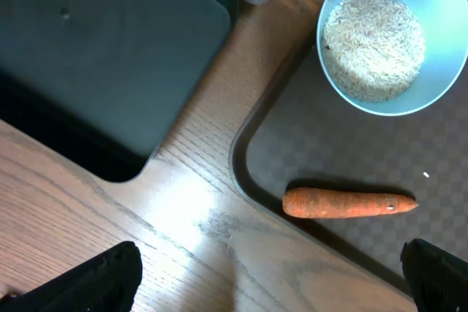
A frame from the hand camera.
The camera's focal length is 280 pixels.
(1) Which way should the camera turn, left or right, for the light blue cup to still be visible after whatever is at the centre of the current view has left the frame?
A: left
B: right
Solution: B
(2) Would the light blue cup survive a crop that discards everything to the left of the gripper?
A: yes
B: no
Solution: A
